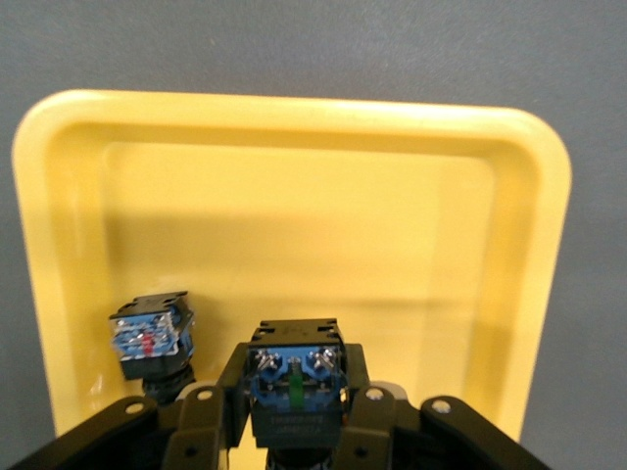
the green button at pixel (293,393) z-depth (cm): 13.5
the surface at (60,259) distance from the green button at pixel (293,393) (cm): 13.9
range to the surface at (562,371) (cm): 24.0
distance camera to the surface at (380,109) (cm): 17.4
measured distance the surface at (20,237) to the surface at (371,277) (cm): 20.7
